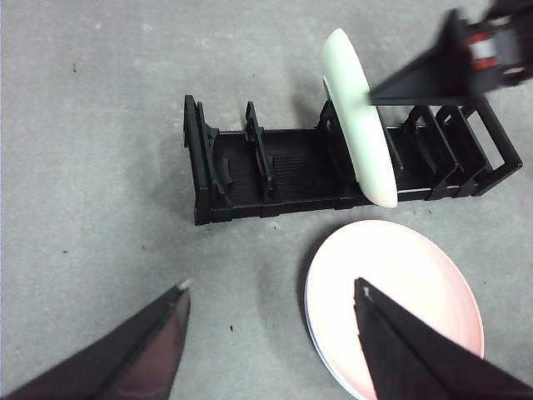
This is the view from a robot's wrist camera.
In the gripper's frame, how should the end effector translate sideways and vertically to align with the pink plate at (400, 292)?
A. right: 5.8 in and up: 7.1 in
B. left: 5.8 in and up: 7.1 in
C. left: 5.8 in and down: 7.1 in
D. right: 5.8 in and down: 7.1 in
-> D
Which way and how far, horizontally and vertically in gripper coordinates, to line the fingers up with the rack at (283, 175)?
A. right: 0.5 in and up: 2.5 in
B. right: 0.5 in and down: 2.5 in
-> B
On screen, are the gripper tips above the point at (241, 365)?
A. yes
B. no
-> A
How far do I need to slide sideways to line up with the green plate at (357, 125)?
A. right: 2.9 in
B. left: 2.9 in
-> A
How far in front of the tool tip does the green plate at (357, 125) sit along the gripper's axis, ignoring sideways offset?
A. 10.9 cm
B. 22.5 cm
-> B
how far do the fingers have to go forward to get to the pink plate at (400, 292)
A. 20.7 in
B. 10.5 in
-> B
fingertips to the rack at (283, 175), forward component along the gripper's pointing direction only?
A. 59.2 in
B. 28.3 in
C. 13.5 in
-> C
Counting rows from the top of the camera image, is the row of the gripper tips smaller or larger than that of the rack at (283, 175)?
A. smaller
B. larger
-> B
